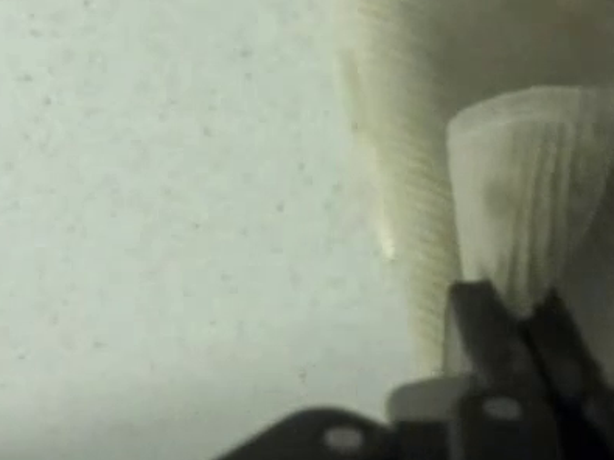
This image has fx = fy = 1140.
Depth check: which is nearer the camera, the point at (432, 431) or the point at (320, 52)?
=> The point at (432, 431)
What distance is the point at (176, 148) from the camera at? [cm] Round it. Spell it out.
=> Thirty-seven centimetres
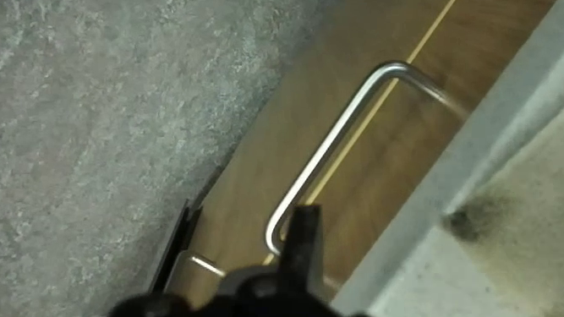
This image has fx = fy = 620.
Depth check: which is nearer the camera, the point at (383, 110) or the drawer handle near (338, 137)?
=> The drawer handle near (338, 137)
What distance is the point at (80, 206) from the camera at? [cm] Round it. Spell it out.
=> One hundred nineteen centimetres
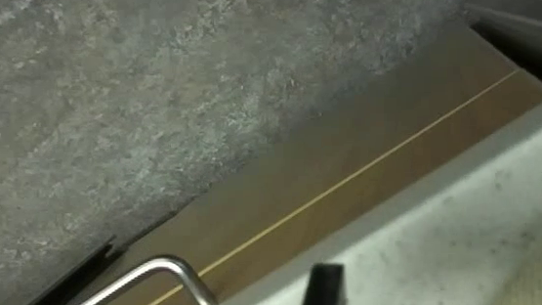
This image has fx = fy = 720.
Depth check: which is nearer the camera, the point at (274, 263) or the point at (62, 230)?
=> The point at (274, 263)
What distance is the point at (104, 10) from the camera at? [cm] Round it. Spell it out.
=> One hundred seventeen centimetres
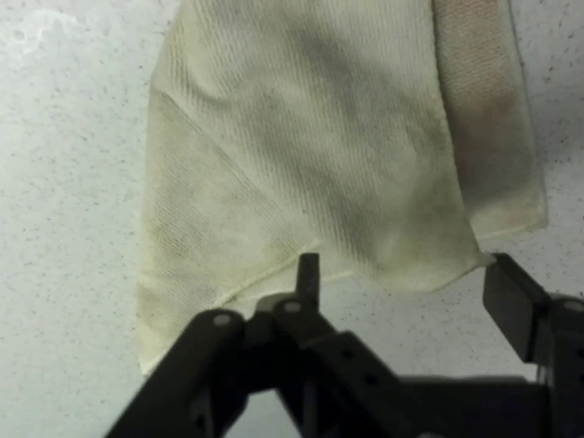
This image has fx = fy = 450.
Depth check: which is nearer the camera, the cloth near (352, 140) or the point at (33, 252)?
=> The cloth near (352, 140)
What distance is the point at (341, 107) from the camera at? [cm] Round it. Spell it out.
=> Twenty centimetres
